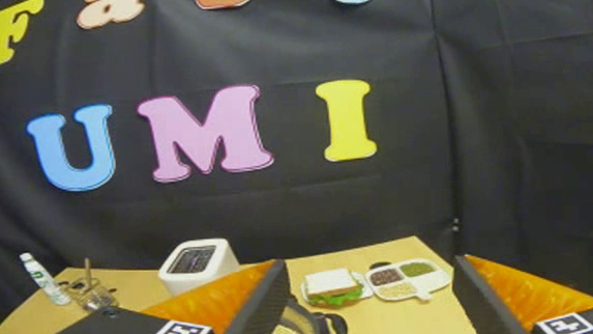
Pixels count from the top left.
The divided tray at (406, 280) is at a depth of 61.2cm.
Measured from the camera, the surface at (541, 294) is 7.8cm away.
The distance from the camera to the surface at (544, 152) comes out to 65.3cm.
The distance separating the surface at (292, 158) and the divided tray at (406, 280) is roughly 50.3cm.
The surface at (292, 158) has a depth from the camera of 92.4cm.
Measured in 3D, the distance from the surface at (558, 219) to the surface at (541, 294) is 85.0cm.
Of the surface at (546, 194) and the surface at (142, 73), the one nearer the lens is the surface at (546, 194).
